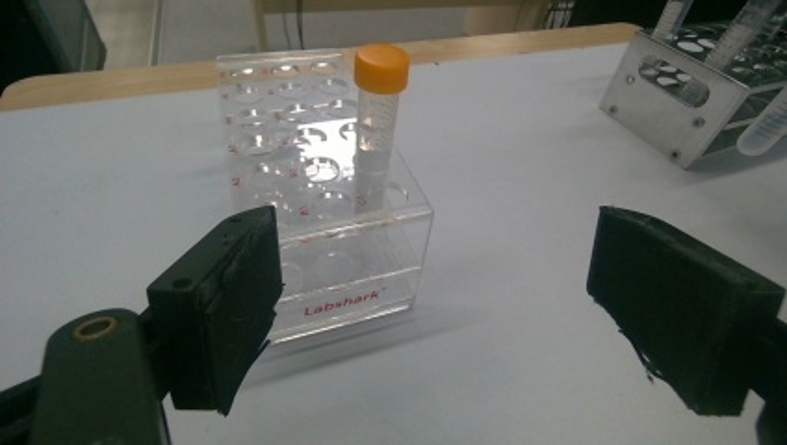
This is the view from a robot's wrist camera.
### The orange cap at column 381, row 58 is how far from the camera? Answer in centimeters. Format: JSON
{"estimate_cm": 14.8}

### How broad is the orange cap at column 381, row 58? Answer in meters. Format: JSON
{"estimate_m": 0.019}

